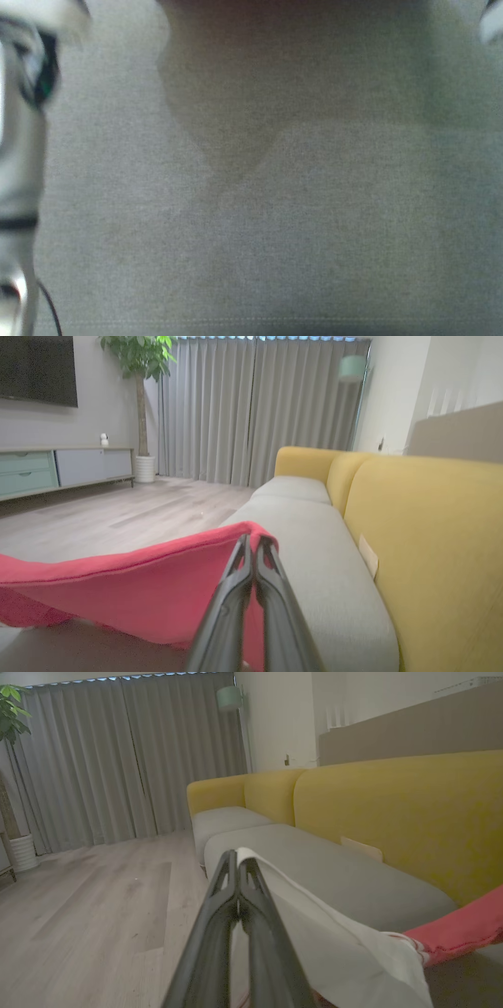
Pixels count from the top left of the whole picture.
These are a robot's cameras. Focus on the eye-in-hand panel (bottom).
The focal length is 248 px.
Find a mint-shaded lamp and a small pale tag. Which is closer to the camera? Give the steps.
Mint-shaded lamp: at (229, 698), depth ≈ 288.1 cm
Small pale tag: at (361, 848), depth ≈ 100.2 cm
Comparison: 100.2 < 288.1
Answer: small pale tag
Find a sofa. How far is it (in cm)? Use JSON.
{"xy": [418, 809], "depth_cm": 73.3}
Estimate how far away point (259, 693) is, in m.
2.66
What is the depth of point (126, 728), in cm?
322.1
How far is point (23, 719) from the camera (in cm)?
291.0
